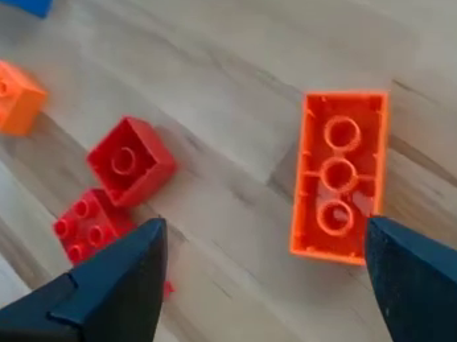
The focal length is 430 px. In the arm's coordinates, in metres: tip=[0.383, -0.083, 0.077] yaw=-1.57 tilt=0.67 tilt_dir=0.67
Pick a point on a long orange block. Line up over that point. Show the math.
Long orange block: at (340, 177)
Spot straight below the gripper: (330, 232)
Gap right in the image ≈ 0.004 m
Gap up in the image ≈ 0.022 m
Image right, in the arm's axes = (cos(yaw), sin(yaw)) = (cos(-1.57), sin(-1.57)) = (0.001, -1.000)
Image up, in the arm's axes = (-sin(yaw), cos(yaw)) = (1.000, 0.001)
Move = gap right × image right + gap up × image up = 0.004 × (0.001, -1.000) + 0.022 × (1.000, 0.001) = (0.022, -0.004) m
New position = tip + move = (0.383, -0.083) + (0.022, -0.004) = (0.405, -0.087) m
Length of the move = √(0.022² + (-0.004)²) = 0.022 m
Already lined up (within 0.02 m)? 0.022 ≥ 0.02, so no
